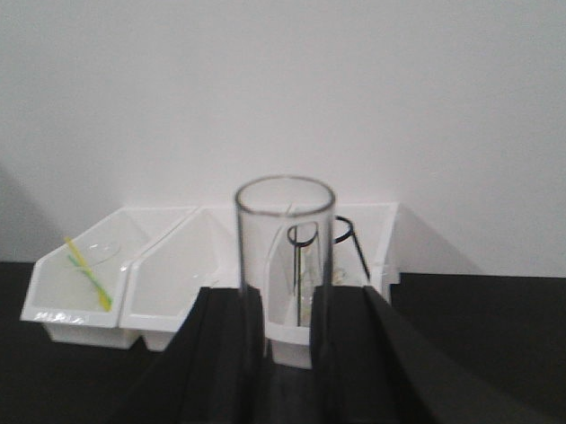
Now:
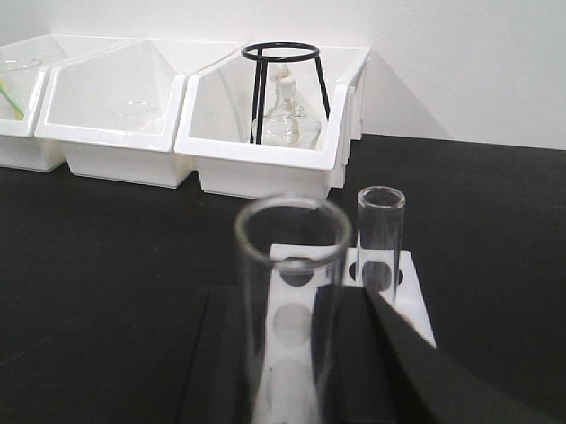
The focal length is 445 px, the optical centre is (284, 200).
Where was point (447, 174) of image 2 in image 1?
[486, 321]
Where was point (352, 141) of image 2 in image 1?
[391, 285]
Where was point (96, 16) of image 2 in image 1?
[158, 193]
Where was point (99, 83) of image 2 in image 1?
[168, 263]
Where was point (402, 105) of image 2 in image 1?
[434, 247]
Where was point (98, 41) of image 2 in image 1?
[161, 213]
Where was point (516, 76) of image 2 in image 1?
[535, 219]
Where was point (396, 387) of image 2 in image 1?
on the gripper
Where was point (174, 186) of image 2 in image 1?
hidden
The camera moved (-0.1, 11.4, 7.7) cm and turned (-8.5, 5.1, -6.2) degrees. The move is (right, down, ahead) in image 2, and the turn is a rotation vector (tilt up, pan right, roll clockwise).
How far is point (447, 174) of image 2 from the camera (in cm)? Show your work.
Match in image 1: (486, 321)
Lens distortion: small
Corrected for the turn = (486, 321) rotated by (8.5, -5.1, 6.2) degrees = (425, 267)
Shift in y = 267 - 174 = 93 px
Pixels from centre = 267 - 200 = 67 px
Depth = (focal length · move down - pixels from centre · move ahead) / shift = (445 · 11.4 - 67 · 7.7) / 93 = (5073 - 515.9) / 93 = 4557.1 / 93 = 49.0 cm
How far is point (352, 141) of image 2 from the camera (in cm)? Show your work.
Match in image 1: (391, 285)
Lens distortion: small
Corrected for the turn = (391, 285) rotated by (8.5, -5.1, 6.2) degrees = (342, 226)
Shift in y = 226 - 141 = 85 px
Pixels from centre = 226 - 200 = 26 px
Depth = (focal length · move down - pixels from centre · move ahead) / shift = (445 · 11.4 - 26 · 7.7) / 85 = (5073 - 200.2) / 85 = 4872.8 / 85 = 57.3 cm
